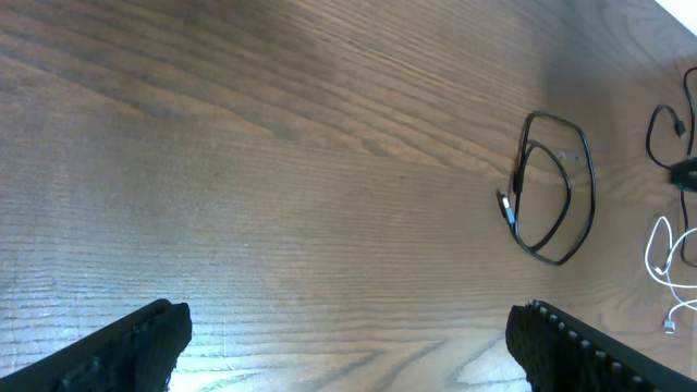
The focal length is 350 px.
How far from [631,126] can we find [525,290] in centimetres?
36.3

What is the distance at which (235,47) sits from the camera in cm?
25.7

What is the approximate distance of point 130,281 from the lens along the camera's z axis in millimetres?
227

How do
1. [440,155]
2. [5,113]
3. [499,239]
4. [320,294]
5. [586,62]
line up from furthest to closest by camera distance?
[586,62] → [499,239] → [440,155] → [320,294] → [5,113]

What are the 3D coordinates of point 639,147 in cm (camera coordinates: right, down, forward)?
(49.0, -8.3, 59.4)

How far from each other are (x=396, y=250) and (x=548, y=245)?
9.89 inches

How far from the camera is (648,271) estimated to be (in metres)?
0.623

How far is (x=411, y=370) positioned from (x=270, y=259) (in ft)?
0.617

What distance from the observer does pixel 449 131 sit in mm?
366

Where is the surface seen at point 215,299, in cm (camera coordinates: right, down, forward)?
(-9.8, 7.4, 25.4)

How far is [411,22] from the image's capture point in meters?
0.338

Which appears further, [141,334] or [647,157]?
[647,157]

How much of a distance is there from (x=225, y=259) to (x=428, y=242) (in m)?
0.196

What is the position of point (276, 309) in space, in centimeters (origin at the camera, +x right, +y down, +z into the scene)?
(-5.9, 8.9, 27.7)

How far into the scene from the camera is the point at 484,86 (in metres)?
0.392

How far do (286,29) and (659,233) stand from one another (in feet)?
2.434

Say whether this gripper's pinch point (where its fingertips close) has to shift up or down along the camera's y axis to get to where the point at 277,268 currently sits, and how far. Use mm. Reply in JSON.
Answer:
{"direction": "down", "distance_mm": 22}

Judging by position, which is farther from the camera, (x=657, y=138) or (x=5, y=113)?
(x=657, y=138)

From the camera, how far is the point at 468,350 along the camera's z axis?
0.389m

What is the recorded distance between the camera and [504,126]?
1.353 ft

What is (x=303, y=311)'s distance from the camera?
0.289 m

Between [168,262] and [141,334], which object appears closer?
[141,334]

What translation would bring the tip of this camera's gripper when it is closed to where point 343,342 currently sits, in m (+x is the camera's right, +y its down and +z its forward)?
(-0.005, 0.094, 0.213)

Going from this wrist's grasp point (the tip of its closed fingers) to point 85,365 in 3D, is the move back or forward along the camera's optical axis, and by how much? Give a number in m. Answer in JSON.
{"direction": "back", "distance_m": 0.032}

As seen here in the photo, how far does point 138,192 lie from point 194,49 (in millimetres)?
104

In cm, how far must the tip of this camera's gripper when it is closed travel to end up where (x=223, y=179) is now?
18.9

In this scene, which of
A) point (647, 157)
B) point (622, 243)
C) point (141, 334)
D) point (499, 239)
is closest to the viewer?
point (141, 334)
